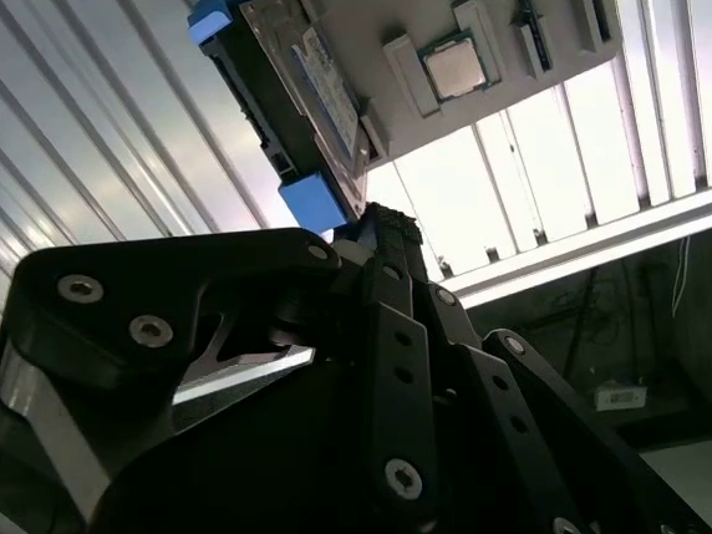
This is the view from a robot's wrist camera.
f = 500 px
Input: Camera distance of the surface at (355, 212), in m? Number only.
Output: 0.221
Input: please estimate depth for the surface at (456, 113)
In m, please. Number only.
Output: 0.339
Input: The small square chip at pixel (456, 69) — depth, in m? Number only.
Output: 0.316
Input: What distance separates the surface at (543, 67) from the camera, in m? Number only.
Output: 0.302
Input: Which is nearest the camera out of the surface at (640, 51) and the disk at pixel (285, 86)?
Output: disk at pixel (285, 86)
Input: What is the depth value of the surface at (595, 402), in m? Number only.
Output: 1.617
Input: Could you check if the surface at (76, 337) is closer to the camera than 0.05 m?
Output: No
